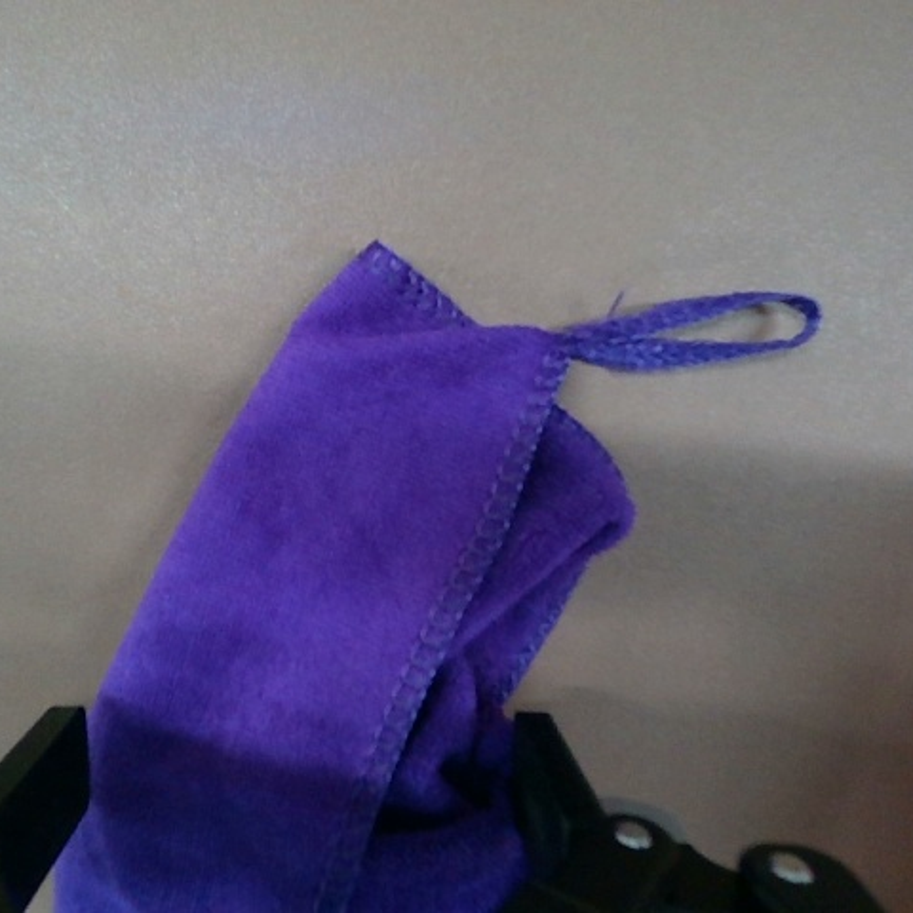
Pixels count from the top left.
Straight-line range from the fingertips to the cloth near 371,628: 39 mm.
